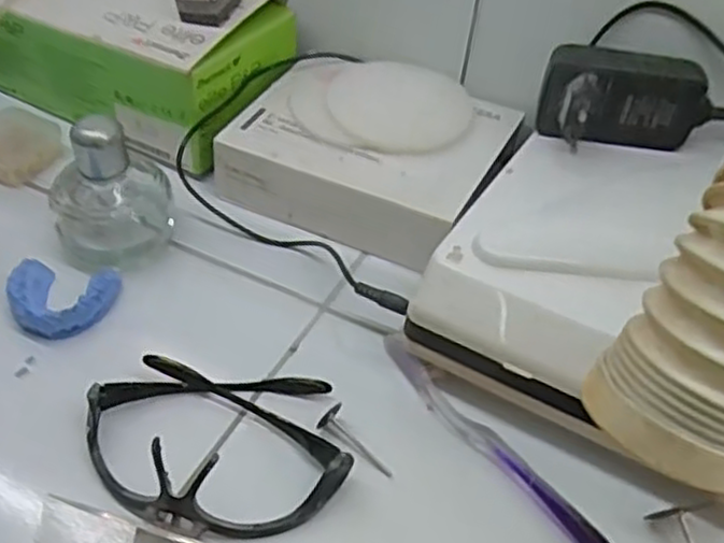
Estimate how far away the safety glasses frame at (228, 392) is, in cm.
38.0
